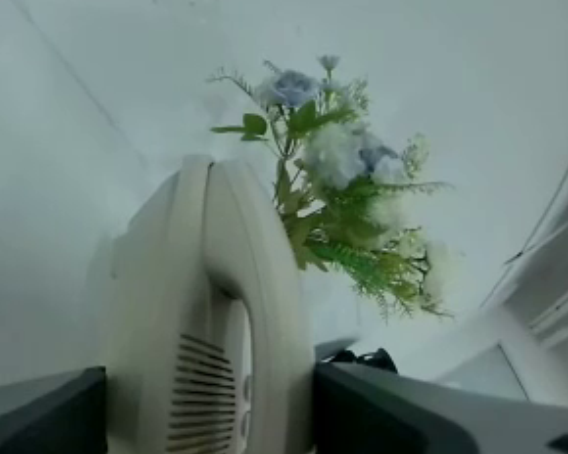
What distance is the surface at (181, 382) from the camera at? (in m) 0.075 m.
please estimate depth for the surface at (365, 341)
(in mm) 1545 mm.
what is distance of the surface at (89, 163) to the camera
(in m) 0.249 m.
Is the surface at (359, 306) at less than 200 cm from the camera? Yes.
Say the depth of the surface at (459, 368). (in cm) 170.8 cm.
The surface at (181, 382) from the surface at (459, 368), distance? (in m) 2.155 m.
